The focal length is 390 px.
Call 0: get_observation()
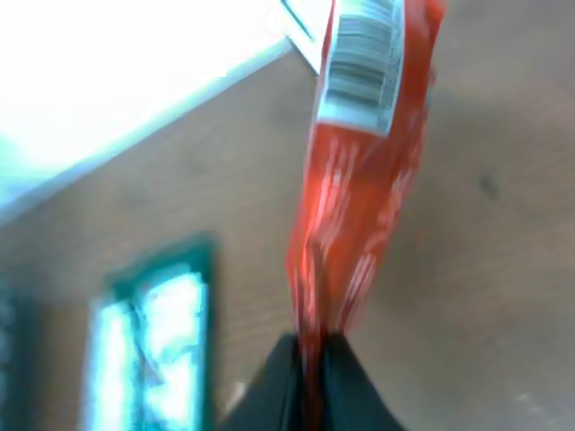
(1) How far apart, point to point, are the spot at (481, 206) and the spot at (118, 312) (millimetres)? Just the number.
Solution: 329
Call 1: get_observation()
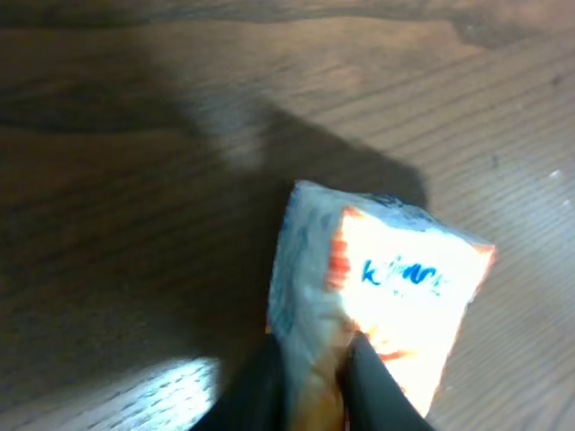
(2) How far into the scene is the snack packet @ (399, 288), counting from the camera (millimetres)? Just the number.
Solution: 80
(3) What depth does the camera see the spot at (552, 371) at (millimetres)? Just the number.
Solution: 189
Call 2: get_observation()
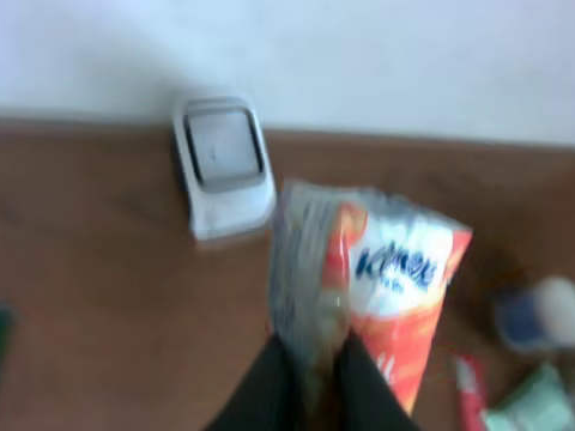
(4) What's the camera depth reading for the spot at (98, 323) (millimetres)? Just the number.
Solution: 367
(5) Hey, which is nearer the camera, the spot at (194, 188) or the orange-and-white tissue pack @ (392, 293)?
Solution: orange-and-white tissue pack @ (392, 293)
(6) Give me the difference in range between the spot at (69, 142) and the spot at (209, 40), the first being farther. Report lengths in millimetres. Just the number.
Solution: 57
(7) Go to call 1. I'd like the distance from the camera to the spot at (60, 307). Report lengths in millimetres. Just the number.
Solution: 82
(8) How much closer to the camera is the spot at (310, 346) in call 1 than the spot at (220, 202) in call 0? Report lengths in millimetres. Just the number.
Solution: 298
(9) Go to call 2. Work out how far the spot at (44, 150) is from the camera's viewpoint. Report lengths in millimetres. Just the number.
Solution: 419
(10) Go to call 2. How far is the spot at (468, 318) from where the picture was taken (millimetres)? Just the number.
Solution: 501
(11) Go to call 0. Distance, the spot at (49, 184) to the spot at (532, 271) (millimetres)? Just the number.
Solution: 524
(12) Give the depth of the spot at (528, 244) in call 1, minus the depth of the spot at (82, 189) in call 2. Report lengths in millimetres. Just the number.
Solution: -263
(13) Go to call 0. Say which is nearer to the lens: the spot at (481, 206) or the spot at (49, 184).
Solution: spot at (481, 206)
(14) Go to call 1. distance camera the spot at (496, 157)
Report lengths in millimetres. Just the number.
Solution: 129
